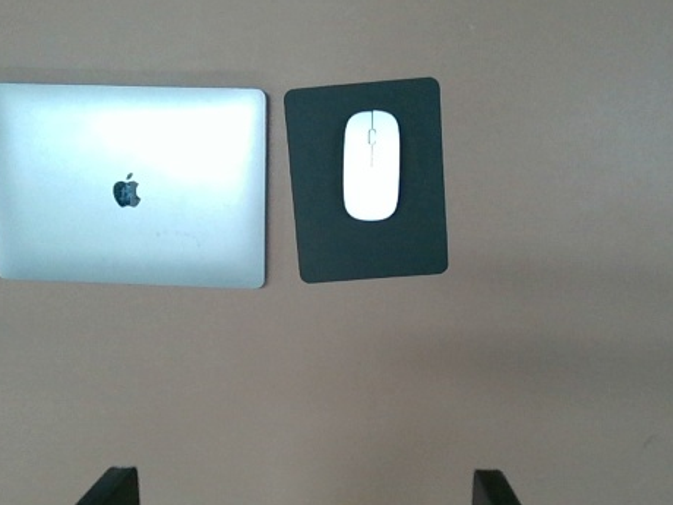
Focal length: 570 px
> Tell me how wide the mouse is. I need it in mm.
Roughly 58mm
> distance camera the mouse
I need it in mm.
Roughly 589mm
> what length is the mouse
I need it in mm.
Roughly 114mm
